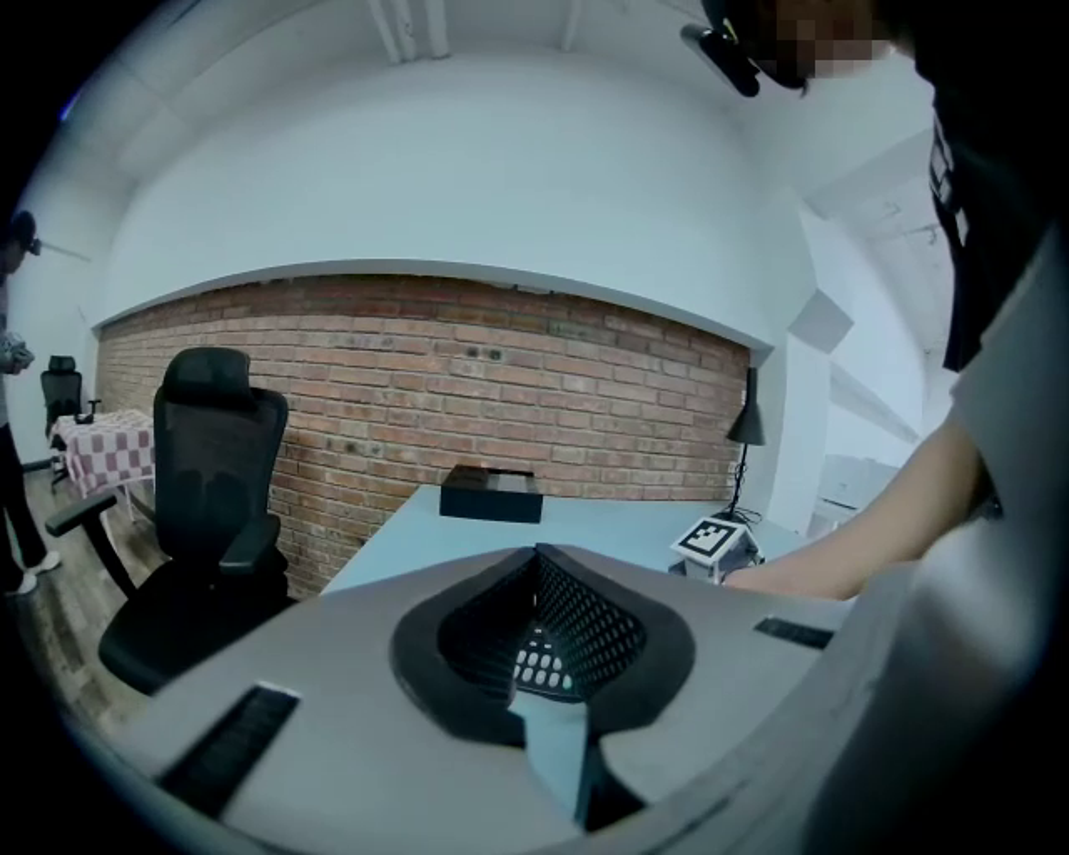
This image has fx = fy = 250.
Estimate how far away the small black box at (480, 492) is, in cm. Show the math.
Actual size: about 24.2 cm
Edges: (441, 489), (542, 499)
Apparent size = sqrt((542 - 441)^2 + (499 - 489)^2) = 101 px
Depth = focal length * actual size / apparent size = 250 * 24.2 / 101 = 59.9 cm
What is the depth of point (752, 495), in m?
0.788
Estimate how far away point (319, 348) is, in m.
0.679
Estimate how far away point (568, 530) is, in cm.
58.6
